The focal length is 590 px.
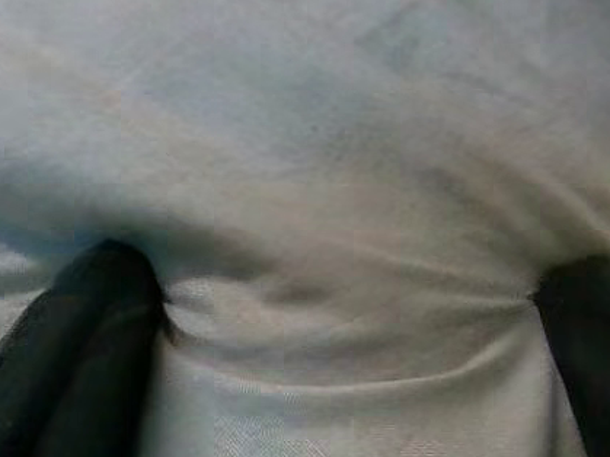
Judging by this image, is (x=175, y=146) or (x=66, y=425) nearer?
(x=66, y=425)

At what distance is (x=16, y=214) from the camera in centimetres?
8.8

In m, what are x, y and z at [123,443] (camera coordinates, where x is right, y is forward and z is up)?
(-0.024, 0.079, -0.029)

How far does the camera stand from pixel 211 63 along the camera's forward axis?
9.4cm

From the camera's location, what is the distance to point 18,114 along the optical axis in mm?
89

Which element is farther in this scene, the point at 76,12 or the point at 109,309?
the point at 76,12

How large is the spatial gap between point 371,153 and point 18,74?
0.181 feet

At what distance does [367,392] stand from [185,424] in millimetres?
26

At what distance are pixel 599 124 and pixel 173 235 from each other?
0.073 m

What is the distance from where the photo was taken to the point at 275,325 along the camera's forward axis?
8.6cm

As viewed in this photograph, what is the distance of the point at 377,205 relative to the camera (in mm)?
92

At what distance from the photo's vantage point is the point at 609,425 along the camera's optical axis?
0.077m

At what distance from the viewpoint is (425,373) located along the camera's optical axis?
0.293 feet

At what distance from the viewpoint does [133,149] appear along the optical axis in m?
0.086

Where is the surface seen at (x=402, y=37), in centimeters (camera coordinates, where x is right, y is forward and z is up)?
(1.6, 10.0, 3.2)

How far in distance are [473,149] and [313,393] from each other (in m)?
0.045

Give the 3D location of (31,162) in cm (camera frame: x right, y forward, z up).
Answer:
(-4.0, 8.7, 1.0)

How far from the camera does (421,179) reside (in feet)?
0.307

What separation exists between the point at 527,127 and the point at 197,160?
0.053 metres

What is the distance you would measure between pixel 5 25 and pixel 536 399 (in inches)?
3.98
